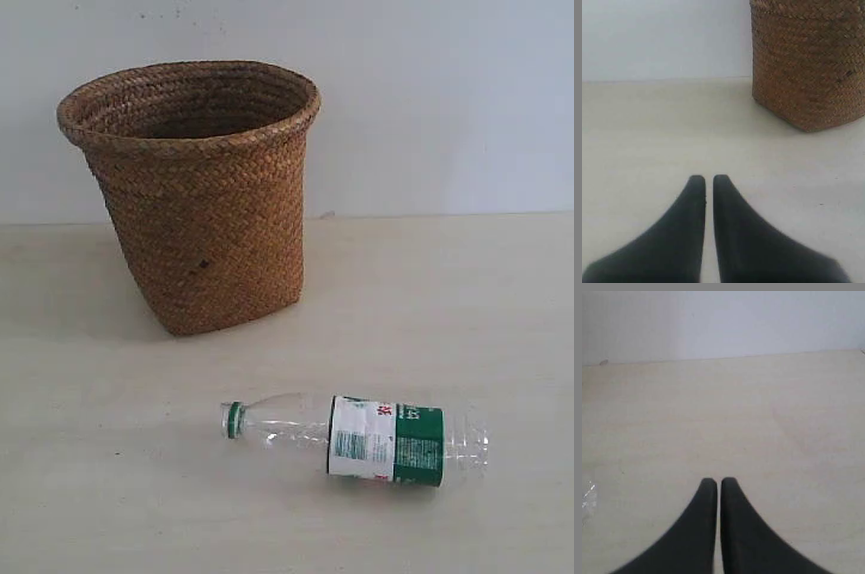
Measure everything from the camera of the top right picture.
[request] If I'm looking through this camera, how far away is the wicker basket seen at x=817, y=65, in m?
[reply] ~0.433 metres
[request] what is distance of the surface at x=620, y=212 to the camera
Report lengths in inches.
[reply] ~13.7 inches
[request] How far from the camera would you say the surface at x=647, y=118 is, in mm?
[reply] ~528 millimetres
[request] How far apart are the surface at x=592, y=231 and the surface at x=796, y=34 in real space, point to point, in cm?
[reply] ~37.0 centimetres
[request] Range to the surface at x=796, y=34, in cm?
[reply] ~42.1 centimetres
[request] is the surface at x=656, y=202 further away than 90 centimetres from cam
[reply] No
